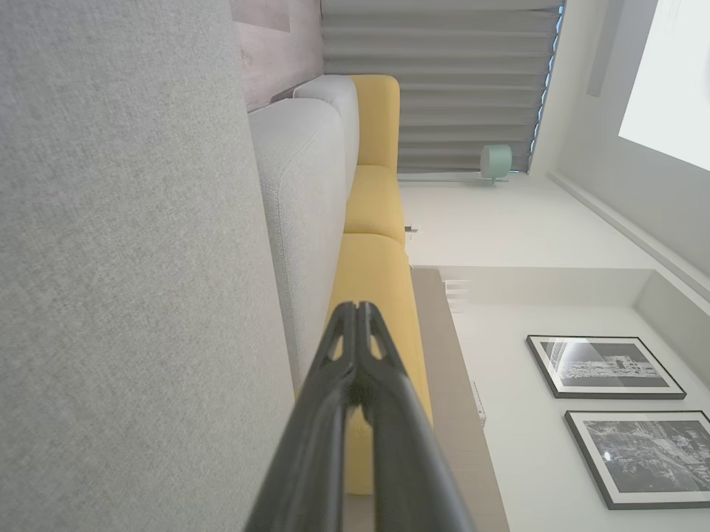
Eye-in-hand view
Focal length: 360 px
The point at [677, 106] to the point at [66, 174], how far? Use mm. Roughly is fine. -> My estimate is 3115 millimetres.
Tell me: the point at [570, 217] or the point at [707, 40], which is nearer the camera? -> The point at [707, 40] is nearer.
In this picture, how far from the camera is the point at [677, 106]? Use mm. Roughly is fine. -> It's roughly 2204 millimetres from the lens.
